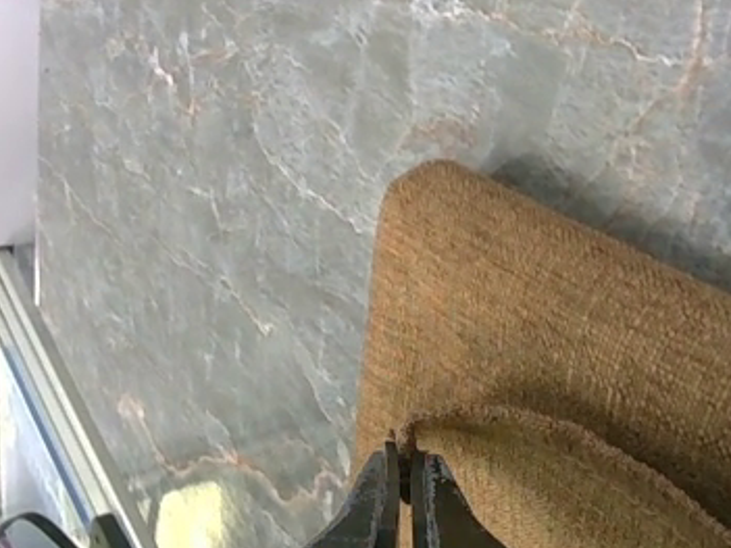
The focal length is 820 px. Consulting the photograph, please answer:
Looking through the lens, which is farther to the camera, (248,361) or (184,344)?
(184,344)

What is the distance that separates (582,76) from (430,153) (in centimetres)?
4.7

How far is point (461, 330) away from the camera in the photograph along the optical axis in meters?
0.16

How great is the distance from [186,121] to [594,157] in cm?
17.8

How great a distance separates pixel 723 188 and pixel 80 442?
1.416 ft

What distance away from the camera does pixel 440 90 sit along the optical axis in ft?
0.61

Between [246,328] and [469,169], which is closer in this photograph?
[469,169]

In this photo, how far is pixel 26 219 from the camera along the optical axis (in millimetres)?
562

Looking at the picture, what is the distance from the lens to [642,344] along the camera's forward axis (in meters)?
0.13

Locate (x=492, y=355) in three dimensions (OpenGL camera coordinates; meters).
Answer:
(0.024, -0.016, -0.154)

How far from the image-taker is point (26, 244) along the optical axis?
0.56 metres

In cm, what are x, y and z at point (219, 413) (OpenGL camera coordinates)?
(-5.6, -5.4, -31.3)

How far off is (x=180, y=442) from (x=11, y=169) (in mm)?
267

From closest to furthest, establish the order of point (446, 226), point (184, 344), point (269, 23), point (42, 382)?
1. point (446, 226)
2. point (269, 23)
3. point (184, 344)
4. point (42, 382)

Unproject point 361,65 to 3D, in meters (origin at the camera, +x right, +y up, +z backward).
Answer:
(-0.001, 0.051, -0.208)

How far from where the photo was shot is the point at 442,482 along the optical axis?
122 millimetres

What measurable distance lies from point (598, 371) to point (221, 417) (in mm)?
205

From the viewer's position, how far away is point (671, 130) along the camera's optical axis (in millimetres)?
140

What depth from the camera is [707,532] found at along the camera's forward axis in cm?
11.7

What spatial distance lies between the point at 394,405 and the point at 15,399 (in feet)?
1.59

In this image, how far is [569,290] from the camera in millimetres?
139

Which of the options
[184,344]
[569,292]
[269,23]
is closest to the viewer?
[569,292]

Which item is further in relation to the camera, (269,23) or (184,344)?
(184,344)
